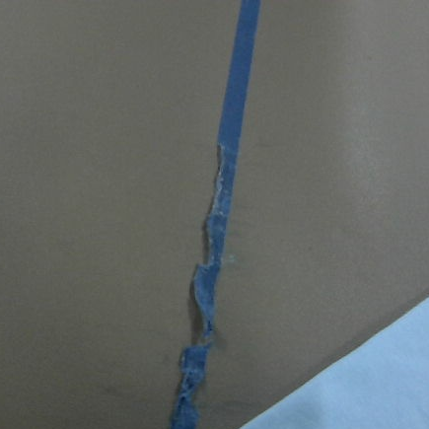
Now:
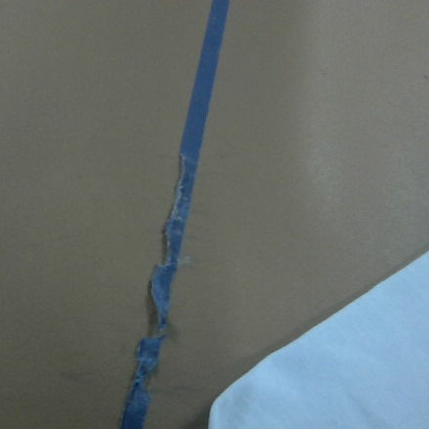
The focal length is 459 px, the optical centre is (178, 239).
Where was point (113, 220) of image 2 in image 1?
[150, 215]
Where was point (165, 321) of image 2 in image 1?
[211, 328]
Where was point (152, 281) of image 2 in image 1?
[194, 283]
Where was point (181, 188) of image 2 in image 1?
[222, 181]
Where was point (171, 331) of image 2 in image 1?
[218, 339]
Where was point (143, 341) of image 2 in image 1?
[187, 350]
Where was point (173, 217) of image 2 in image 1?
[214, 212]
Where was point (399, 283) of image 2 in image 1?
out of view
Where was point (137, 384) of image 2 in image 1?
[183, 398]
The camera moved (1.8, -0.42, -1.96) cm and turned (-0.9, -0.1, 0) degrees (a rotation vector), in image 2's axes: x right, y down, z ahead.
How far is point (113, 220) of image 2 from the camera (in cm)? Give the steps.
In image 1: (150, 215)
Lens distortion: small
Corrected for the turn = (150, 215) rotated by (0.9, 0.1, 0) degrees = (151, 208)
Shift in x = 151 - 113 = 38 px
Pixels from centre = 151 - 178 = -27 px
Depth = (focal length * move right - pixels from centre * move ahead) / shift = (459 * 1.8 - (-27) * (-1.96)) / 38 = (826.2 - 52.92) / 38 = 773.28 / 38 = 20.3 cm
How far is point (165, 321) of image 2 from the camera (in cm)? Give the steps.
In image 1: (211, 328)
Lens distortion: small
Corrected for the turn = (211, 328) rotated by (0.9, 0.1, 0) degrees = (212, 321)
Shift in x = 212 - 165 = 47 px
Pixels from centre = 212 - 178 = 34 px
Depth = (focal length * move right - pixels from centre * move ahead) / shift = (459 * 1.8 - 34 * (-1.96)) / 47 = (826.2 - (-66.64)) / 47 = 892.84 / 47 = 19.0 cm
